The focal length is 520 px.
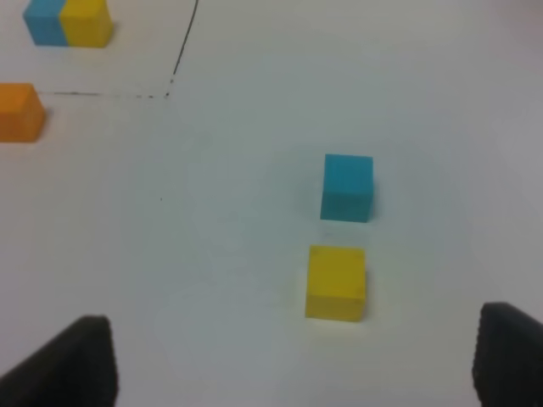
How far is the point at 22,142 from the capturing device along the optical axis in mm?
512

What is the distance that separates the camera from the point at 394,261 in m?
0.42

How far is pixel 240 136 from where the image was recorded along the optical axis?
51.5cm

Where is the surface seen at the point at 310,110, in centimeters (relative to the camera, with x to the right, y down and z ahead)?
(3.9, -9.8, 53.9)

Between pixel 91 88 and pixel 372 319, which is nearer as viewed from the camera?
pixel 372 319

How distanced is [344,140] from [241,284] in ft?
0.62

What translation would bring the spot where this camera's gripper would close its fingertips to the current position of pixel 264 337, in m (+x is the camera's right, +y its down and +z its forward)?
(-0.009, 0.069, 0.263)

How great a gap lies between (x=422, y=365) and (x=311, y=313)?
86 millimetres

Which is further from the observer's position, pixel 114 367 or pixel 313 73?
pixel 313 73

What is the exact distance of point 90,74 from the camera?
57.7 cm

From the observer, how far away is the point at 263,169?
48.8 cm

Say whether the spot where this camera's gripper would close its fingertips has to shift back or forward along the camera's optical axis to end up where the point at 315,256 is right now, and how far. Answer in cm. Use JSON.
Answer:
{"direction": "forward", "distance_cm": 25.9}

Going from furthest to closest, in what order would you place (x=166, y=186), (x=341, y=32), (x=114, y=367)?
(x=341, y=32) > (x=166, y=186) > (x=114, y=367)

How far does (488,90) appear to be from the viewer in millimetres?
557

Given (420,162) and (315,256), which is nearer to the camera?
(315,256)

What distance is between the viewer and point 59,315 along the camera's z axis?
1.299 feet

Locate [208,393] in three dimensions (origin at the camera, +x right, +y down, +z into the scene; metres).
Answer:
(-0.045, 0.130, 0.358)

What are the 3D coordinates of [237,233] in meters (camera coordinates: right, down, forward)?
(-0.030, 0.025, 0.442)

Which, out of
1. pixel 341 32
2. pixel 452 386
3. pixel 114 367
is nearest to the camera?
pixel 114 367

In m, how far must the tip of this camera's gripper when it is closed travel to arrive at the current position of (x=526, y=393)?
0.05

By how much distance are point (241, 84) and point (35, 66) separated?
235 millimetres

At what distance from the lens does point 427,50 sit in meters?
0.60

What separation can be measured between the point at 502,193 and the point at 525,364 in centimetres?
40.4

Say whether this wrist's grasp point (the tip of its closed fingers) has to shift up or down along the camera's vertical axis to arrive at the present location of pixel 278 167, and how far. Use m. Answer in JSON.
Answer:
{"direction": "up", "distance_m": 0.065}

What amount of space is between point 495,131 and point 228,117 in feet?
0.88

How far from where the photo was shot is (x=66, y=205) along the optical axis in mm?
462

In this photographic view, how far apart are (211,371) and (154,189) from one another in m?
0.18
